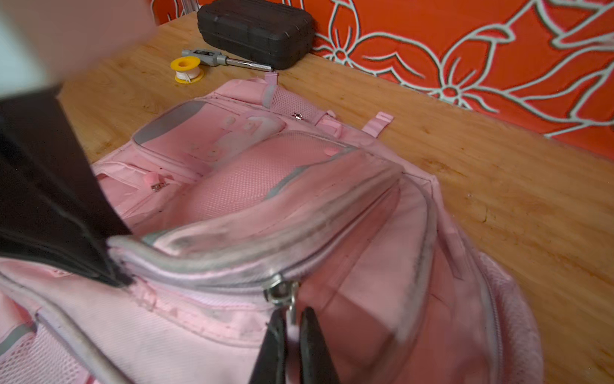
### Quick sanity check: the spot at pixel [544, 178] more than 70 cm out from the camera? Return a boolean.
False

